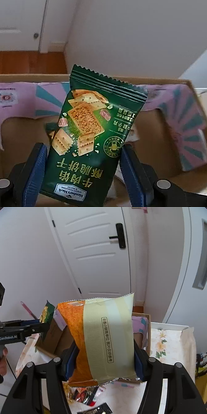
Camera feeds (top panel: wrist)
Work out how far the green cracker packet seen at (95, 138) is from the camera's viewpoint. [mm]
114 millimetres.

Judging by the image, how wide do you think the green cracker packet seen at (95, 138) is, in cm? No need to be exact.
4 centimetres.

